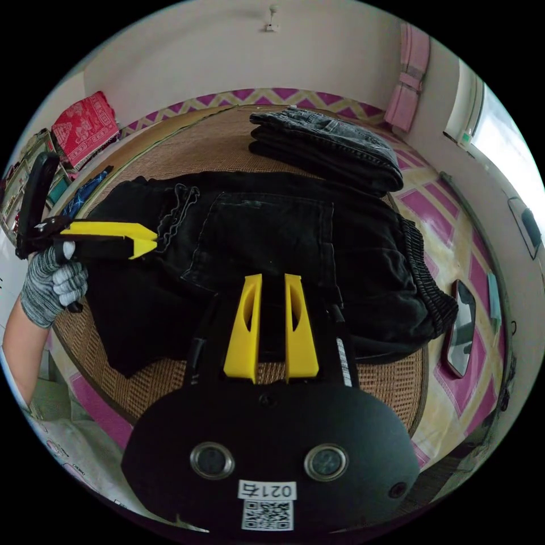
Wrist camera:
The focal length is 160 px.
Looking at this photo, would you say the spot at pixel column 378, row 150 is nearer to the camera than the spot at pixel column 260, row 148?
Yes
Looking at this photo, would you say the spot at pixel column 195, row 217 is nearer to the camera than the spot at pixel column 406, row 181?
Yes
Looking at this photo, would you say the spot at pixel column 263, row 163 is nearer to the camera than the spot at pixel column 203, row 139?
Yes
Find the distance between the spot at pixel column 233, row 191 and the camera. Reply in plain English.
The spot at pixel column 233, row 191 is at a depth of 29.6 centimeters.
